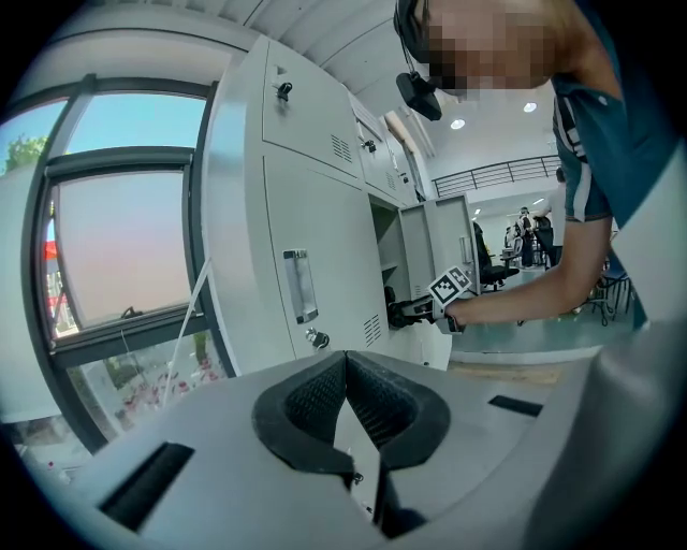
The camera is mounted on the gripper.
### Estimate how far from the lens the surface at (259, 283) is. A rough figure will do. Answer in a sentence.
The camera is 0.19 metres from the surface at (259, 283).

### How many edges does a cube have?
12 edges

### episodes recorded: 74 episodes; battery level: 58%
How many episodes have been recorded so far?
74 episodes have been recorded.

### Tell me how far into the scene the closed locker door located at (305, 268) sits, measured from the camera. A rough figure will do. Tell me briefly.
About 0.24 metres from the camera.

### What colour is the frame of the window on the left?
Dark grey

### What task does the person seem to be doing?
They seem to be using a hand-held gripper at a set of lockers, perhaps to open one or reach inside it.

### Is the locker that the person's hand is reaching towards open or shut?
It is open.

